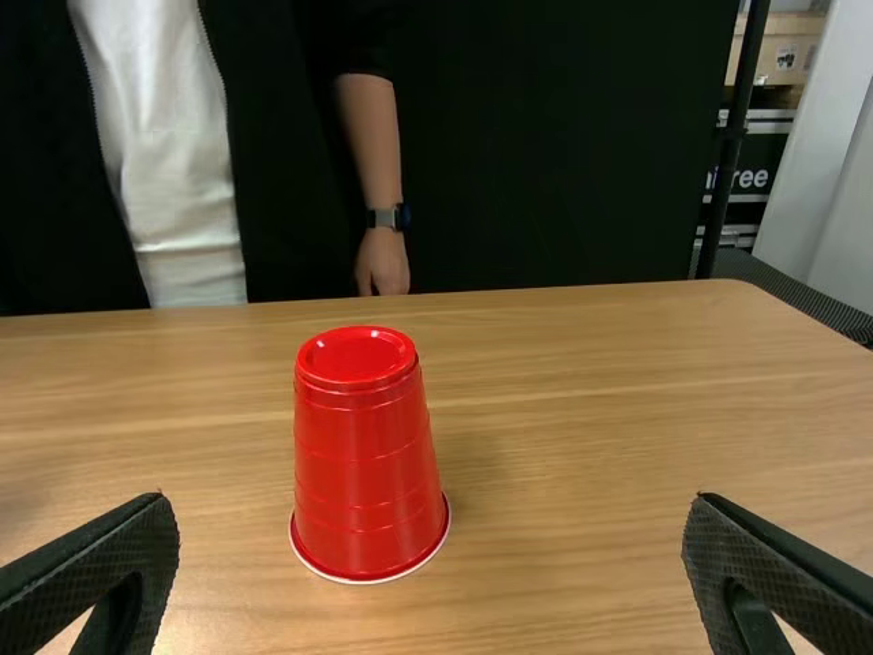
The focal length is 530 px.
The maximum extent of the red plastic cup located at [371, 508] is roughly 137 mm.
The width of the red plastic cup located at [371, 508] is 74 mm.
